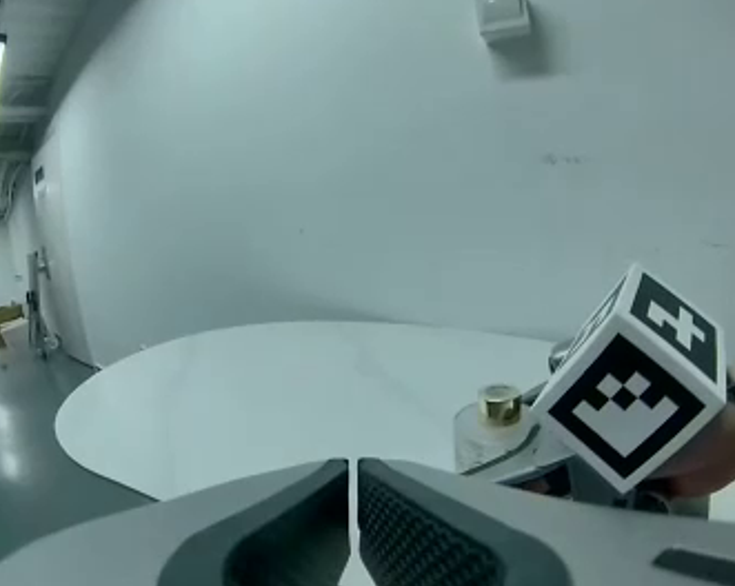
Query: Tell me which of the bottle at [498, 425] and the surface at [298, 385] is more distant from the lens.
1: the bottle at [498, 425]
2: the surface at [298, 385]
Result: 2
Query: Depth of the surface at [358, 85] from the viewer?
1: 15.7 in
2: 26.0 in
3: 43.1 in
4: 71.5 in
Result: 2
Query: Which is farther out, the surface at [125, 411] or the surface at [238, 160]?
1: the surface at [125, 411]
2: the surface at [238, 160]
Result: 2
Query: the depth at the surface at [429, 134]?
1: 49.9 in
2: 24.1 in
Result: 2
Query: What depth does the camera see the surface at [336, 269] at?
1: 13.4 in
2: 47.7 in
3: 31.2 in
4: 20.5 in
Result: 3
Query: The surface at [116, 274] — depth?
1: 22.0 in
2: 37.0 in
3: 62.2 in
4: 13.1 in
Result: 3
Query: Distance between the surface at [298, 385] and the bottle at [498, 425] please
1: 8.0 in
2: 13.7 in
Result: 2
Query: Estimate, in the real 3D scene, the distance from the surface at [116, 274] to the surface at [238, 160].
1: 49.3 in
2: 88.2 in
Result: 1
